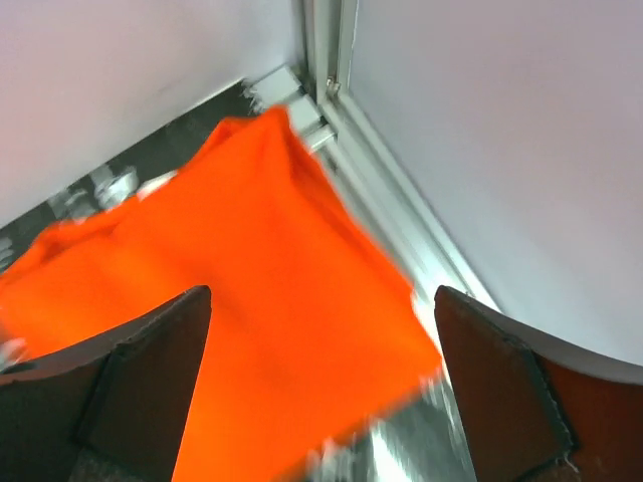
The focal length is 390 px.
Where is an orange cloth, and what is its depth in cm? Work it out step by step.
Location: (317, 345)
Endpoints: (140, 201), (305, 458)
Size in the image = √((305 − 140)² + (458 − 201)²) = 305 px
Physical size ≈ 20.5 cm
Depth = focal length × physical size / size in the image = 390 × 20.5 / 305 = 26.2 cm
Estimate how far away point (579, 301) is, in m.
0.178
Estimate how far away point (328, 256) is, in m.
0.268
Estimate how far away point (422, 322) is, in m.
0.267
